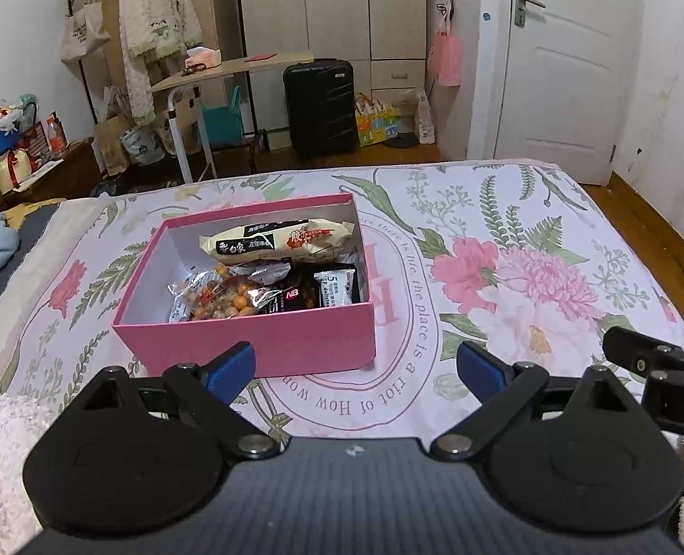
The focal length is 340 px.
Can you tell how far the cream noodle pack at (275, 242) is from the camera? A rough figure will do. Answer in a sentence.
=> In this image, the depth of the cream noodle pack at (275, 242) is roughly 37 centimeters.
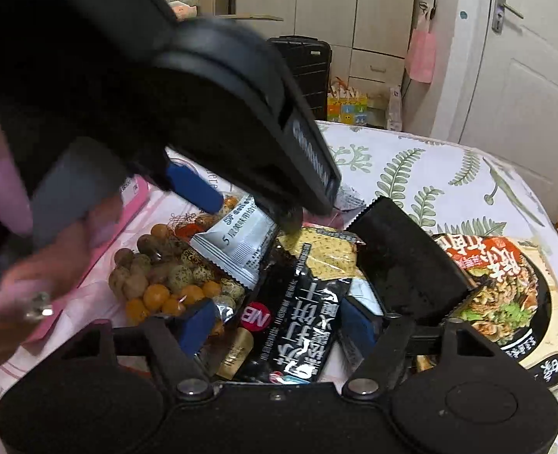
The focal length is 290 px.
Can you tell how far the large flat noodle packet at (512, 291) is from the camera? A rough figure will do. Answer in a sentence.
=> In this image, the depth of the large flat noodle packet at (512, 291) is roughly 14 centimeters.
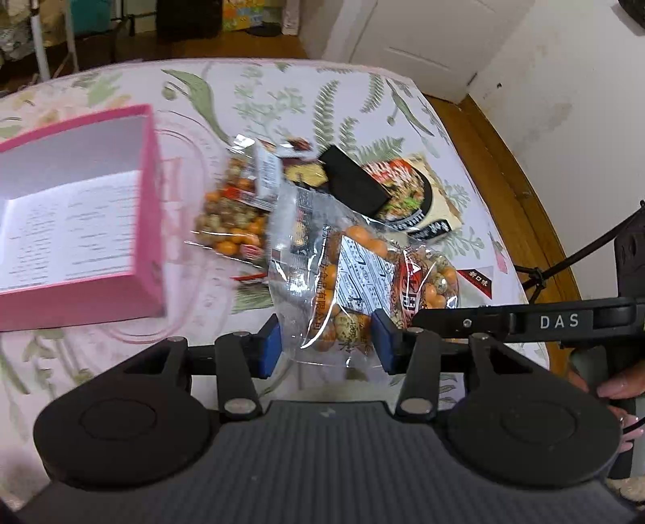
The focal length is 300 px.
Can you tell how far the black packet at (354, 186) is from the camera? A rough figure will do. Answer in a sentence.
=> In this image, the depth of the black packet at (354, 186) is roughly 38 centimeters.
